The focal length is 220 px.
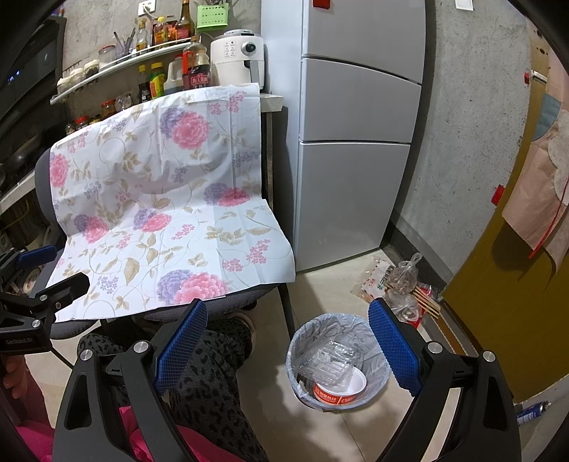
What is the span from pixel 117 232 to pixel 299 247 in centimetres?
68.1

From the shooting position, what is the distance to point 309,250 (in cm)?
92.8

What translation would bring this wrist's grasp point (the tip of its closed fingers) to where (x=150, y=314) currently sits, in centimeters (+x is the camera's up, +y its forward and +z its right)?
(-10.5, 22.1, -26.6)

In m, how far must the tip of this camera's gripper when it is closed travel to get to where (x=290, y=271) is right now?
0.316

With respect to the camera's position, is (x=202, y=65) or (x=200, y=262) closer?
(x=200, y=262)

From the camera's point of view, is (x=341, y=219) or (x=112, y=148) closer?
(x=112, y=148)

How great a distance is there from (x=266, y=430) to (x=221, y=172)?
83.0 cm

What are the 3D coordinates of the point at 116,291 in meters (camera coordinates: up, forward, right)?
(-0.108, 0.360, -0.369)

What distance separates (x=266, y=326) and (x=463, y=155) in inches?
40.31

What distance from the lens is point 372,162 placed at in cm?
72.5

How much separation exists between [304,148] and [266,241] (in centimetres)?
32.1

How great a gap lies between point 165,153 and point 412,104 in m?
0.858

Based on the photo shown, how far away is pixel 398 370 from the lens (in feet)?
0.228

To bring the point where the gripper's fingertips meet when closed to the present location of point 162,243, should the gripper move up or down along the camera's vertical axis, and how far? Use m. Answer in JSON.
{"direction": "up", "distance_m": 0.031}

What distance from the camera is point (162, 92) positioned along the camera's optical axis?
67.1cm

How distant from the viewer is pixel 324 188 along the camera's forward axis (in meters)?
0.735

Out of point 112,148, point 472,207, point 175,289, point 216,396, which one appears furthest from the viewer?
point 472,207

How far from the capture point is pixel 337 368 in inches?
20.15

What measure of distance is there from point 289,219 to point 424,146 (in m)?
0.679

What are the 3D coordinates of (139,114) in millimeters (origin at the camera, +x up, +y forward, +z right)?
(365, 441, -420)

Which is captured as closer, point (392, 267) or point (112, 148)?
point (112, 148)

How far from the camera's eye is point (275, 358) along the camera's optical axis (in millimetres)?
717

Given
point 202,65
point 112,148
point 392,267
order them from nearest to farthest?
1. point 112,148
2. point 202,65
3. point 392,267

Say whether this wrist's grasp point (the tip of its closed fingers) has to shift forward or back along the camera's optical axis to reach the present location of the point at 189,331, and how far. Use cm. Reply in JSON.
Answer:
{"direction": "back", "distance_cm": 4.4}

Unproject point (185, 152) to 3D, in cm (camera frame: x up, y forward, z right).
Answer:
(25.2, 53.9, -28.6)

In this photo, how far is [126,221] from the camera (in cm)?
55.5

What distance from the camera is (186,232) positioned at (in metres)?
0.524
